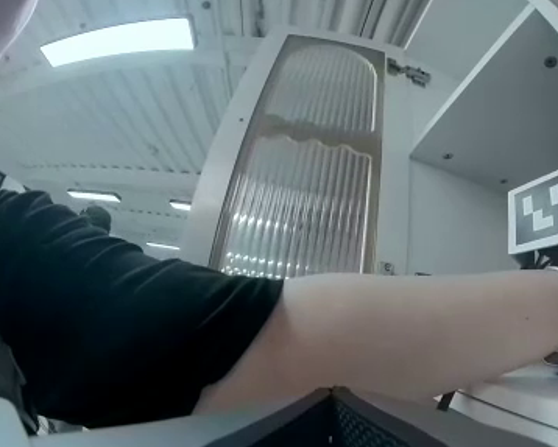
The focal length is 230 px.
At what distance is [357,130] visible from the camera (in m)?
0.374

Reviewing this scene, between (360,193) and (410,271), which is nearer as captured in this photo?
(410,271)

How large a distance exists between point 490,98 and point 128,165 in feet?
13.797

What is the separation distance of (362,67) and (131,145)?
3353 mm

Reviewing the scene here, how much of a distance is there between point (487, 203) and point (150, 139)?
3289mm

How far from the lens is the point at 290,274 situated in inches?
11.54

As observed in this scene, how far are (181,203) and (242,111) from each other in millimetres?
3647

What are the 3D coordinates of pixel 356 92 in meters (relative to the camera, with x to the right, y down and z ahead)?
(0.129, -0.246, 0.409)

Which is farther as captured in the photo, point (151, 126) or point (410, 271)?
point (151, 126)

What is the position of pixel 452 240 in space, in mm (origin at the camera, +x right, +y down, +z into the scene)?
(255, 15, 291)

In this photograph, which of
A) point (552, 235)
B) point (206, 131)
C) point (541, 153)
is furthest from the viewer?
point (206, 131)

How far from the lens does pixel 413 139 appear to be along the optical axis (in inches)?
14.10

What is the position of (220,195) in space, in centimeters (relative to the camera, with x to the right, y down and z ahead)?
(-8.1, -3.9, 33.9)

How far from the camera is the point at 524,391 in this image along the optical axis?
0.245 ft

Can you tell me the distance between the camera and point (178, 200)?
377.9 cm

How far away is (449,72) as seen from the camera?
43.6cm

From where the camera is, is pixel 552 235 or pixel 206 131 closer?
pixel 552 235

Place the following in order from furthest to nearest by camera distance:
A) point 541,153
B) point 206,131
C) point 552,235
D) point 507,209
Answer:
point 206,131 → point 507,209 → point 541,153 → point 552,235

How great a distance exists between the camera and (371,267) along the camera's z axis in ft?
0.934

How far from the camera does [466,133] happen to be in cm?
26.4

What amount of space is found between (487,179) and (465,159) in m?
0.072

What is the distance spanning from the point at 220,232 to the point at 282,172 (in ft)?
0.403

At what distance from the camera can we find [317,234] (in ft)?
1.021
